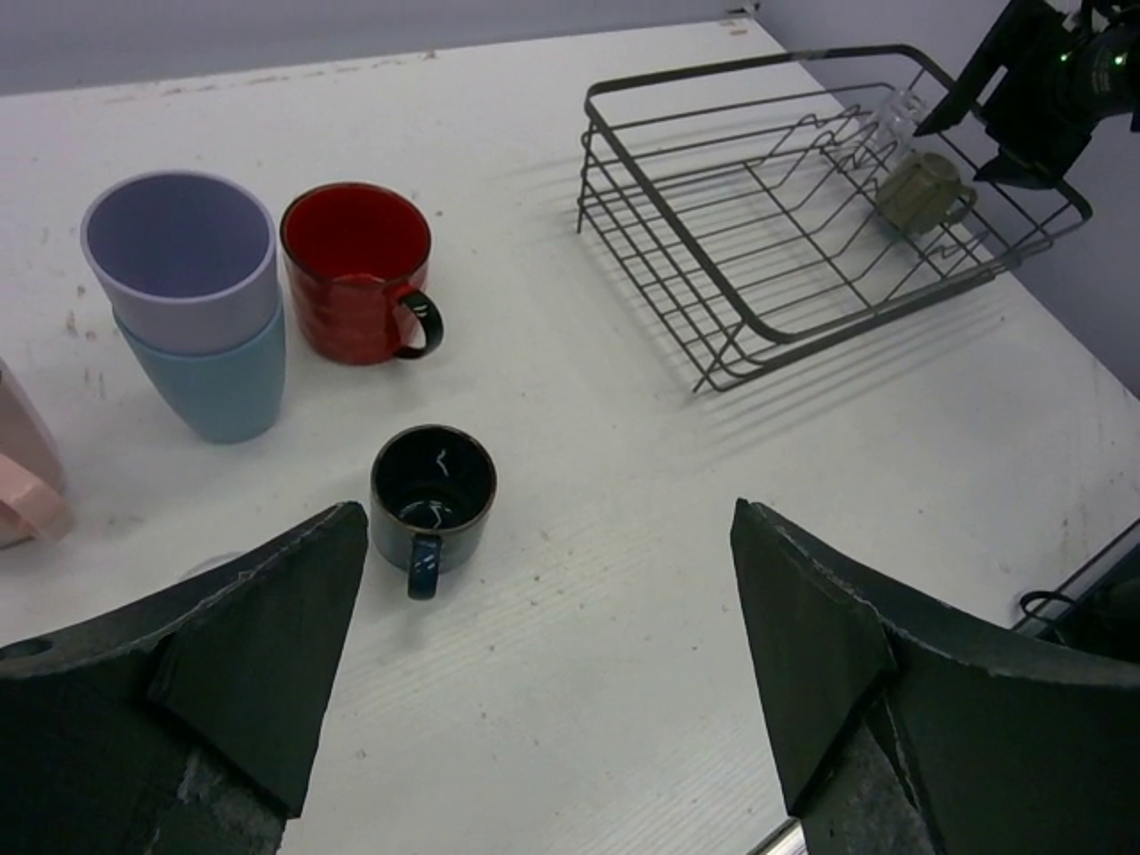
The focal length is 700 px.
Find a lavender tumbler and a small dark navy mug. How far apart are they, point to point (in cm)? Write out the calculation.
Lavender tumbler: pixel (180, 244), depth ≈ 34.8 cm
Small dark navy mug: pixel (433, 476), depth ≈ 40.5 cm
Difference across the image ≈ 16.8 cm
Depth difference = 40.5 - 34.8 = 5.7 cm
Distance = √(difference across the image² + depth difference²) = √(16.8² + 5.7²) = 17.7 cm
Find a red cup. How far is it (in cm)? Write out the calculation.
Location: (353, 239)
Edge pixels: (348, 184), (373, 362)
Size in the image = √((373 - 348)² + (362 - 184)²) = 180 px
True size ≈ 11.3 cm
Depth = focal length × true size / size in the image = 700 × 11.3 / 180 = 43.9 cm
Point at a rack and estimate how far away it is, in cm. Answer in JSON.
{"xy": [725, 196], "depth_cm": 65.8}
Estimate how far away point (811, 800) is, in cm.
10.4
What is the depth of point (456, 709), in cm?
37.4
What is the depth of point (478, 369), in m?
0.491
